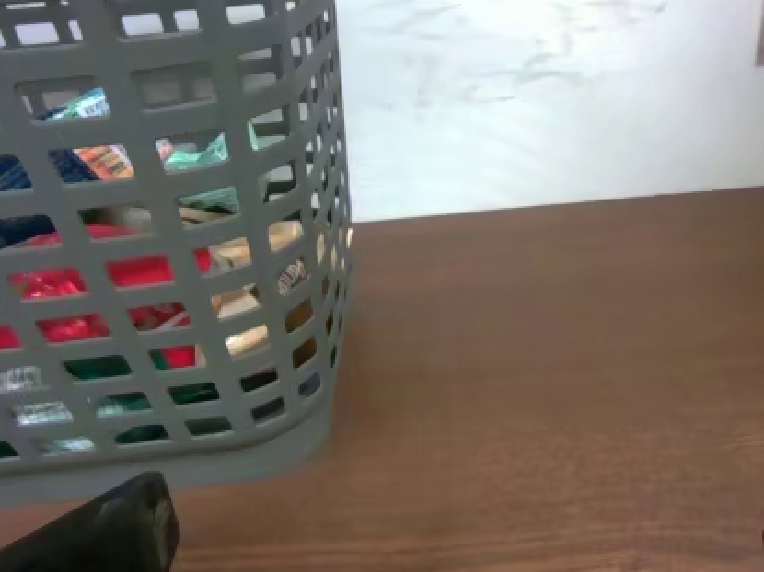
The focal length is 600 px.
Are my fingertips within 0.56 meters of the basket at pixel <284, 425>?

Yes.

